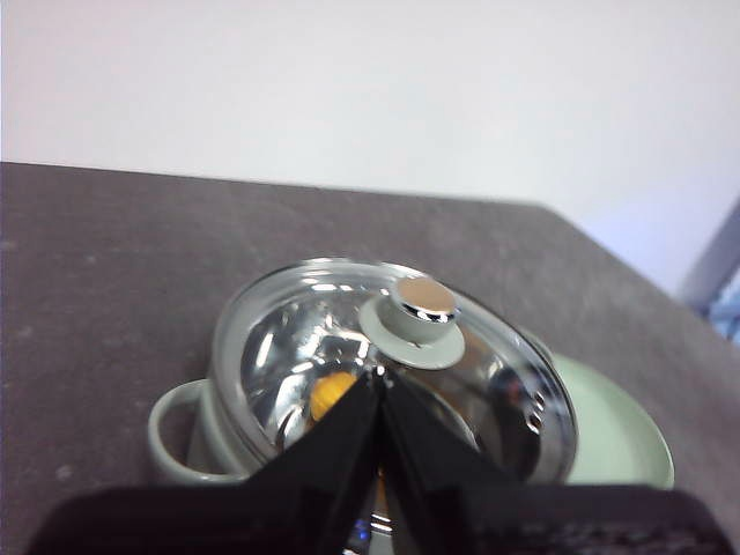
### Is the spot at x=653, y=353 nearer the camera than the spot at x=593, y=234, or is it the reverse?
The spot at x=653, y=353.

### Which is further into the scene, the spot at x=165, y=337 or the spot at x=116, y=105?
The spot at x=116, y=105.

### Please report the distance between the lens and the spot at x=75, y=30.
About 61 cm.

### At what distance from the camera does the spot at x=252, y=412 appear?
About 29 cm.

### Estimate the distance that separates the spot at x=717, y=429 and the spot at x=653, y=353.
About 13 cm.

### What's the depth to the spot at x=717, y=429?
About 62 cm.

